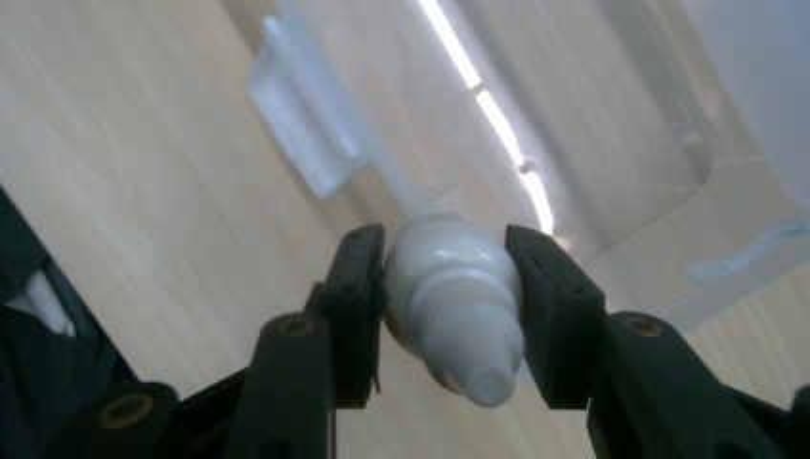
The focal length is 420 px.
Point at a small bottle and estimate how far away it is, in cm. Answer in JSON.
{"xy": [451, 282], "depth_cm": 7.7}
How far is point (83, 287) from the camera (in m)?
0.264
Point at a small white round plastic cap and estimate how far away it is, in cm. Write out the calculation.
Location: (465, 326)
Opposite edges: (455, 272), (482, 405)
Size in the image = √((482 - 455)² + (405 - 272)²) = 136 px
True size ≈ 2.3 cm
Depth = focal length · true size / size in the image = 420 · 2.3 / 136 = 7.1 cm
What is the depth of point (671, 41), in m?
0.254
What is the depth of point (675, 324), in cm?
27.3
